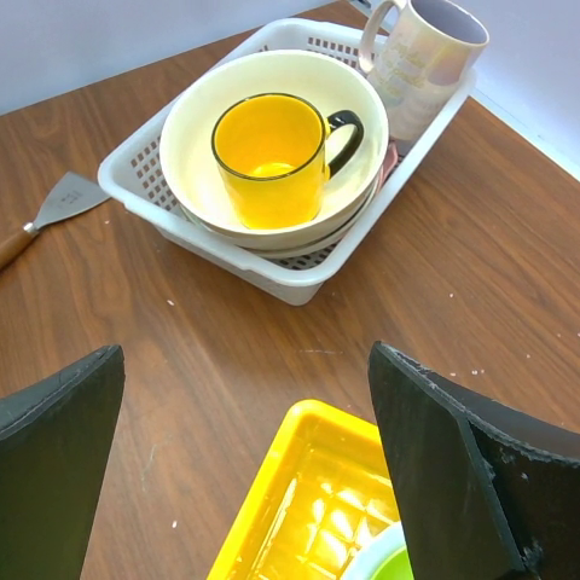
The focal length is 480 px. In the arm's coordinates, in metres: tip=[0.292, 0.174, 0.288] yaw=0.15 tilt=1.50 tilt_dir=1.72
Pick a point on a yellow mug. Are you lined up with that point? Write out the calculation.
Yellow mug: pixel (270, 138)
Spot straight below the gripper: (280, 521)
Offset right in the image ≈ 0.009 m, after correcting for the viewing angle (in raw pixels, the point is left of the landing spot)
Offset up in the image ≈ 0.280 m
Image right, in the arm's axes = (cos(yaw), sin(yaw)) = (cos(0.15), sin(0.15)) = (0.989, 0.149)
Image up, in the arm's axes = (-sin(yaw), cos(yaw)) = (-0.149, 0.989)
Move = offset right * image right + offset up * image up = 0.009 * (0.989, 0.149) + 0.280 * (-0.149, 0.989) = (-0.033, 0.278) m
Goal = tip + move = (0.292, 0.174) + (-0.033, 0.278) = (0.259, 0.452) m
Distance to move = sqrt((-0.033)^2 + 0.278^2) = 0.280 m
Lined up (within 0.02 m)? 0.280 >= 0.02, so no
